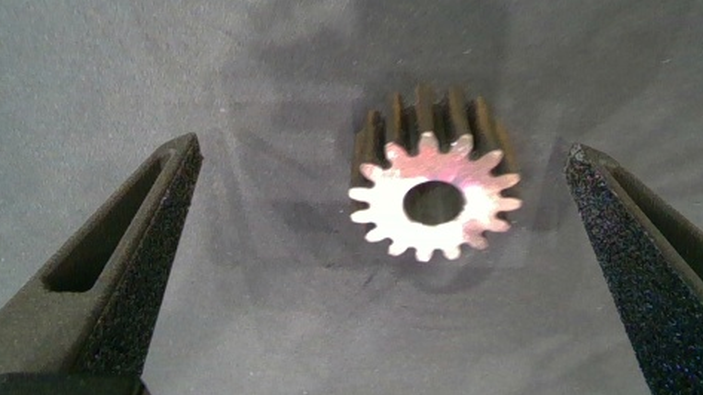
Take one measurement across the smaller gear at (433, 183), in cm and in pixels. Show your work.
True size ≈ 4.2 cm
Edges: (428, 87), (438, 249)
Size in the image = √((438 - 428)² + (249 - 87)²) = 162 px
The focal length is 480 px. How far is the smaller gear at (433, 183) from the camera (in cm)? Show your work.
Distance from the camera = focal length × true size / size in the image = 480 × 4.2 / 162 = 12.4 cm
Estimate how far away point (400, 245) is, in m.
0.128
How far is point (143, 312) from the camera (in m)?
0.090
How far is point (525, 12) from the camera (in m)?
0.113
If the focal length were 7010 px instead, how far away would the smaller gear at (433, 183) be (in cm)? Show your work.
Distance from the camera = focal length × true size / size in the image = 7010 × 4.2 / 162 = 181.7 cm
